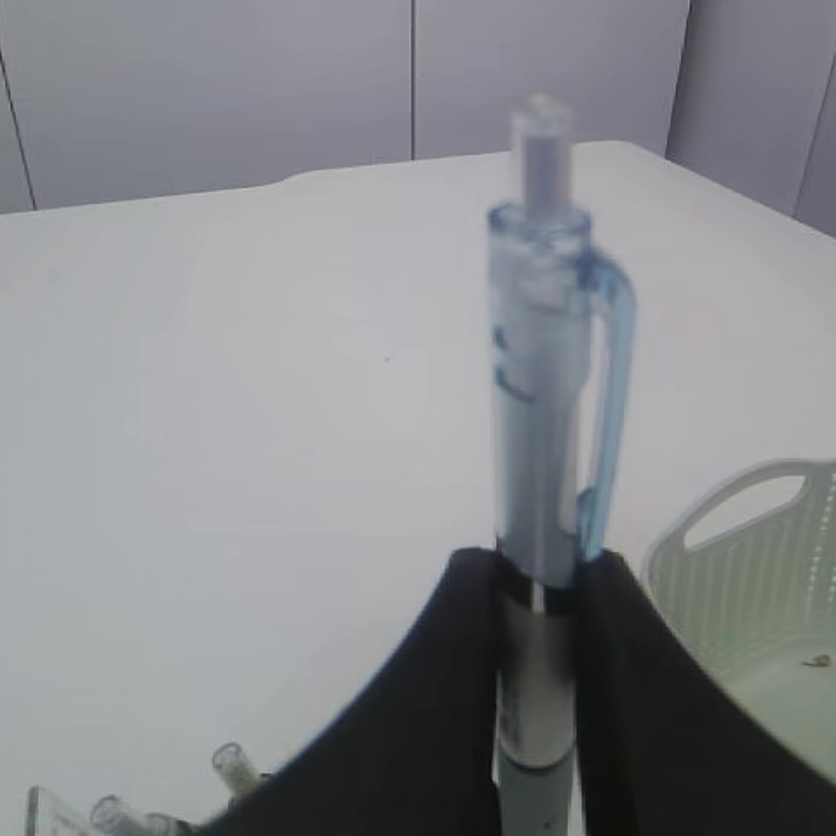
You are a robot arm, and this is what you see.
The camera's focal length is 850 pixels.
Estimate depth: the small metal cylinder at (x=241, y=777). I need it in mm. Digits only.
163
